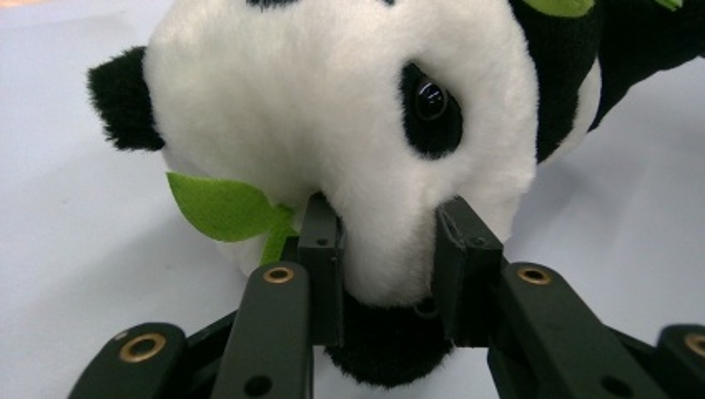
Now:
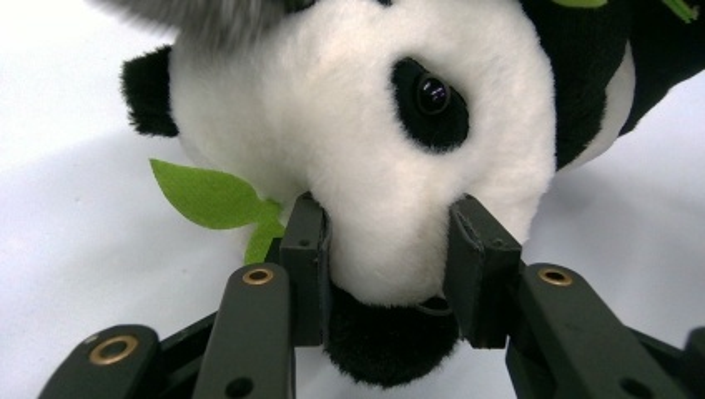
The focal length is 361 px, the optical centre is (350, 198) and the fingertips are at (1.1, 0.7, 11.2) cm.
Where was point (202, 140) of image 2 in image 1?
[198, 155]
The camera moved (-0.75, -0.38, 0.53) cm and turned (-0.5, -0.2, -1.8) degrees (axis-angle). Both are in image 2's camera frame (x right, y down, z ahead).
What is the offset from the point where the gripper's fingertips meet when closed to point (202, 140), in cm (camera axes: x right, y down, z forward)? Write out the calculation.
In image 1: (198, 155)
Lens distortion: small
Without the rotation = (198, 155) rotated by (0.5, 0.2, 1.8) degrees = (201, 147)
Shift in y = 147 − 140 = 7 px, too small to triangulate
Depth by eye ≈ 10.3 cm
Right of the camera = (x − centre x) × depth ÷ focal length = (202 − 350) × 10.3 ÷ 361 = -4.2 cm
Down from the camera = (y − centre y) × depth ÷ focal length = (140 − 198) × 10.3 ÷ 361 = -1.7 cm
From the fingertips = (right, down, depth) − fingertips = (-4.2, -1.7, 10.3) − (1.1, 0.7, 11.2) = (-5.3, -2.4, -0.9) cm
If I closed now, would that point be between the fingertips? no
